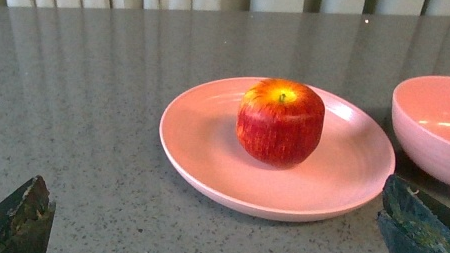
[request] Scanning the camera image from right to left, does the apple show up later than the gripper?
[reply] no
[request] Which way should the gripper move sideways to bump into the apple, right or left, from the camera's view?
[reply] right
